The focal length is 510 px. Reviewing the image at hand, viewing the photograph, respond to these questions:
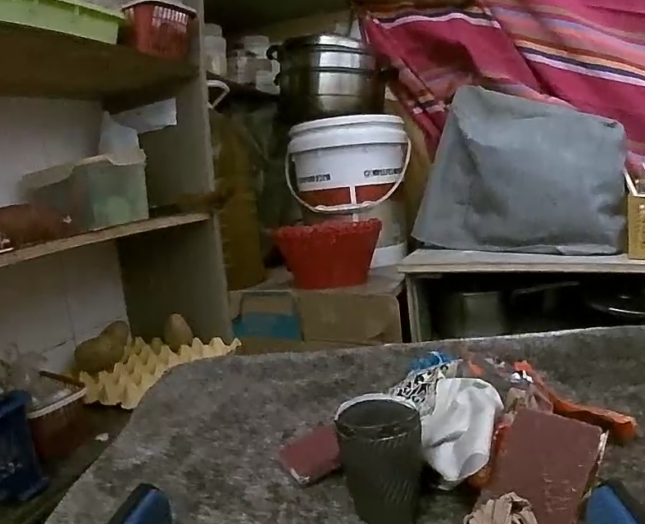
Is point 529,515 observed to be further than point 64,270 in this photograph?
No

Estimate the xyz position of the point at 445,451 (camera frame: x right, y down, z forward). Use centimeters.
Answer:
(8.4, 12.9, 32.4)

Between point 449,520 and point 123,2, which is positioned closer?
point 449,520

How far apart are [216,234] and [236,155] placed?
0.255m

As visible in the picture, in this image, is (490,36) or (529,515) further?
(490,36)

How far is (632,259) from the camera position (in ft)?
2.905

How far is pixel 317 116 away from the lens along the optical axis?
121.2 cm

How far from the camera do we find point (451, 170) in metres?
1.141

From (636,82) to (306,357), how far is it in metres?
1.148

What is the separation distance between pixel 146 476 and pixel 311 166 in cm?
93.9

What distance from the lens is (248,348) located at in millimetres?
1021

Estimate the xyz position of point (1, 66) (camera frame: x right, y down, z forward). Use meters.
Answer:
(-0.496, -0.322, 0.625)

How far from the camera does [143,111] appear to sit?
0.986 metres

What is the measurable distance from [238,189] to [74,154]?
1.269ft

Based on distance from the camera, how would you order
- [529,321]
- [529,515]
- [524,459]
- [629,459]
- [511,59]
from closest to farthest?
[529,515], [524,459], [629,459], [529,321], [511,59]

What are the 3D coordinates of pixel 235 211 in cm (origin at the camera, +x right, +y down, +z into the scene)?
(-19.7, -11.8, 114.0)

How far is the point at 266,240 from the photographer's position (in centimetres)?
130.2

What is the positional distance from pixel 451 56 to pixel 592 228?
627mm

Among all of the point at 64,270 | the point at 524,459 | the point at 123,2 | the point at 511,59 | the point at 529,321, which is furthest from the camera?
the point at 511,59

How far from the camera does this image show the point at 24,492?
50.7 centimetres

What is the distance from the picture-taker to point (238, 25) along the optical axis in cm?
138.0

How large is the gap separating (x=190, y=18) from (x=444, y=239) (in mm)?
758

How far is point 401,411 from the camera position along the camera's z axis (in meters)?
0.325
